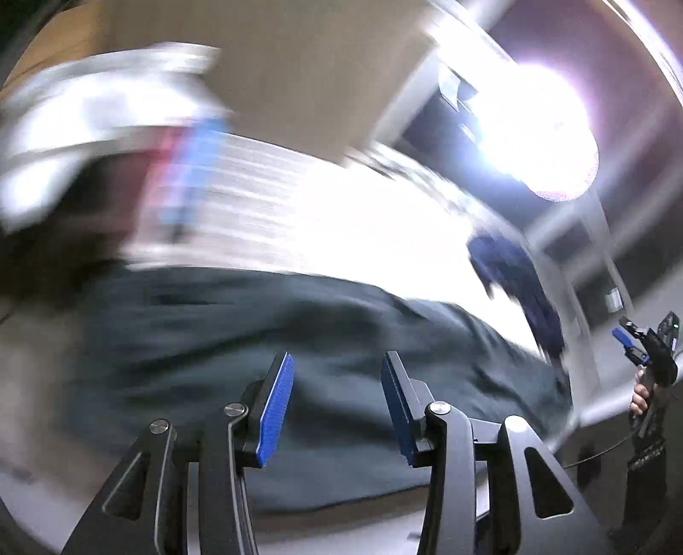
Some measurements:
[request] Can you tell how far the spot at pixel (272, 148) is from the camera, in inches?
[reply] 20.1
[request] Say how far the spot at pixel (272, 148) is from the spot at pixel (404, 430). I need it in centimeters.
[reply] 58.9
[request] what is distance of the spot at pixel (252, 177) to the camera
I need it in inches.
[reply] 17.0
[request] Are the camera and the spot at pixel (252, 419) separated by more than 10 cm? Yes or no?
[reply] No.
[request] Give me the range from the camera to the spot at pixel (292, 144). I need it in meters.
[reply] 0.529
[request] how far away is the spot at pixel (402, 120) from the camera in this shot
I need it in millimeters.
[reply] 628
